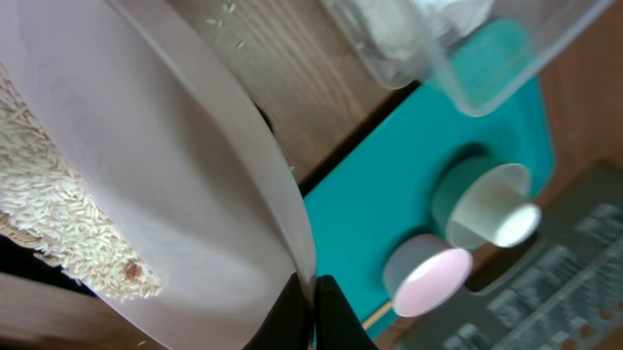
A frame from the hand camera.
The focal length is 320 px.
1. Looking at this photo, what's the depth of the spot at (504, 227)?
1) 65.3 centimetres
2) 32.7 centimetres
2
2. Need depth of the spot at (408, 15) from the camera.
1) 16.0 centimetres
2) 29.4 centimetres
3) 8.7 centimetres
1
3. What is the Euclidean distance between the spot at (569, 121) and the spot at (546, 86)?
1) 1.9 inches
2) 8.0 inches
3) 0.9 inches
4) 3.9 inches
4
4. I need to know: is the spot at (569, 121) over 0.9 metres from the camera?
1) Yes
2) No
2
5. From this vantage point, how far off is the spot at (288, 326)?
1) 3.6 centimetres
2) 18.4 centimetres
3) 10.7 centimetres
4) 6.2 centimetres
4
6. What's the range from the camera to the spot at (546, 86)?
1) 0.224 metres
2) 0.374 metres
2
